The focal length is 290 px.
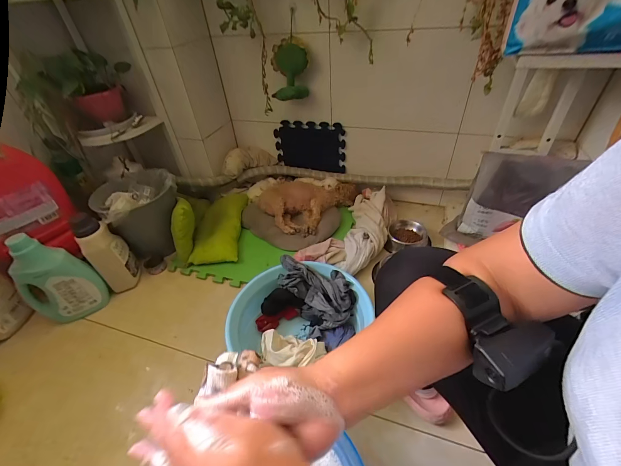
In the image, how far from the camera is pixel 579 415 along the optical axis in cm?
20.1

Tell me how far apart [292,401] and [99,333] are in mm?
878

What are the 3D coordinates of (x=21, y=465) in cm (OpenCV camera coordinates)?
(-61.8, 49.6, 61.9)

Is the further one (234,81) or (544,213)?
(234,81)

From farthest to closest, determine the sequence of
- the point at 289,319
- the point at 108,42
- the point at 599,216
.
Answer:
the point at 108,42 > the point at 289,319 > the point at 599,216

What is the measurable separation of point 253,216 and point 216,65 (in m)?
0.606

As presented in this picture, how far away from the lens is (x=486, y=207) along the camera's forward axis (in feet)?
2.907

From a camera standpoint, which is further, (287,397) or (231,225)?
(231,225)

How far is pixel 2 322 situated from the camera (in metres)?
0.837

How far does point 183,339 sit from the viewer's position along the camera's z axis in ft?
2.680

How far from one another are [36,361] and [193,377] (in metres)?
0.450

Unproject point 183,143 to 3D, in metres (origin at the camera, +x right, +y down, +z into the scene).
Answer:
(-0.493, -0.347, 1.124)

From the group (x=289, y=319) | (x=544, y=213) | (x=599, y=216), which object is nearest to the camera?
(x=599, y=216)

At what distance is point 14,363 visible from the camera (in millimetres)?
782

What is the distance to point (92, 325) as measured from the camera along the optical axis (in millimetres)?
868

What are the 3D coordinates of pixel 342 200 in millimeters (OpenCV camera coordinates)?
(132, -136, 1204)

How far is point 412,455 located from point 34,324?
3.612ft

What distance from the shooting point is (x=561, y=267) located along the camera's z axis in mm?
217

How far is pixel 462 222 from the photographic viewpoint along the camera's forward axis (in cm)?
98.6

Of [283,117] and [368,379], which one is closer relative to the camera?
[368,379]

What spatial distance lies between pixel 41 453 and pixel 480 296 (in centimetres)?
92.8

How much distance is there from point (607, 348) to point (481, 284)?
0.087m

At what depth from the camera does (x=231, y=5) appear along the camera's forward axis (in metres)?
0.867
